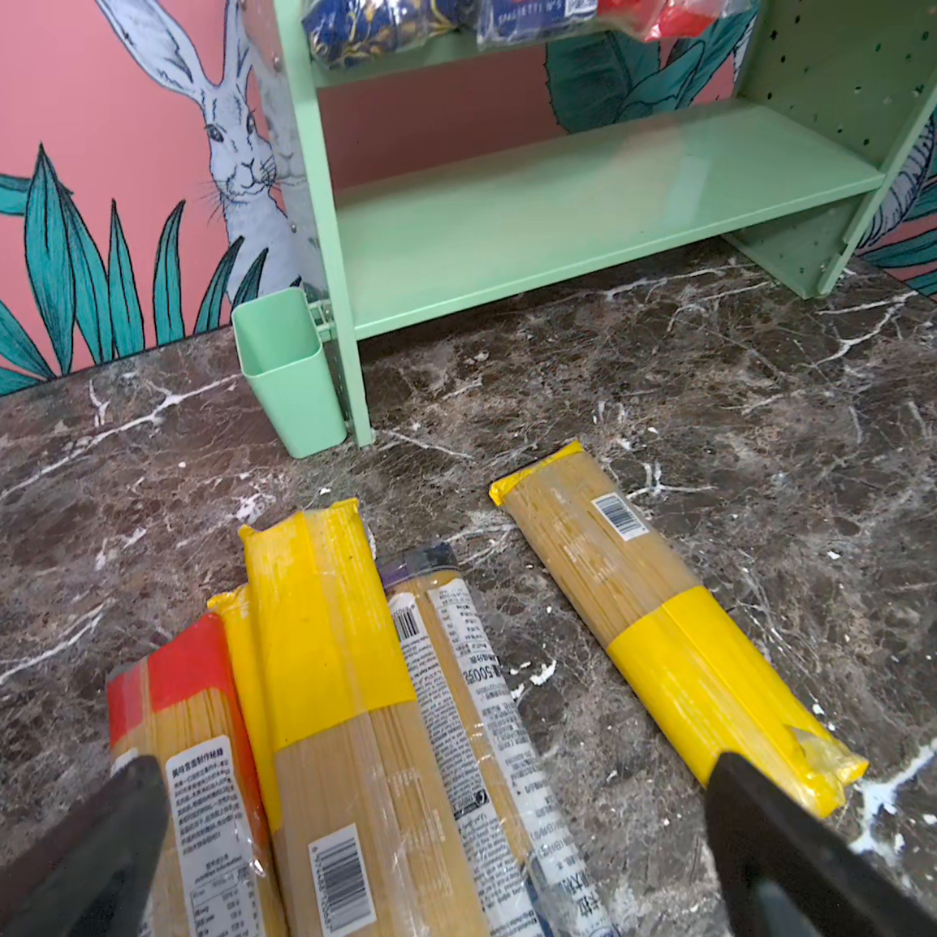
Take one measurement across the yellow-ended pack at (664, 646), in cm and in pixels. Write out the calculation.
True size ≈ 7.6 cm
Endpoints: (627, 680), (715, 601)
Size in the image = sqrt((715 - 627)^2 + (680 - 601)^2) = 118 px
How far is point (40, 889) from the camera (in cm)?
6.5
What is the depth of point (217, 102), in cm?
50.6
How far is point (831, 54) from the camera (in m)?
0.496
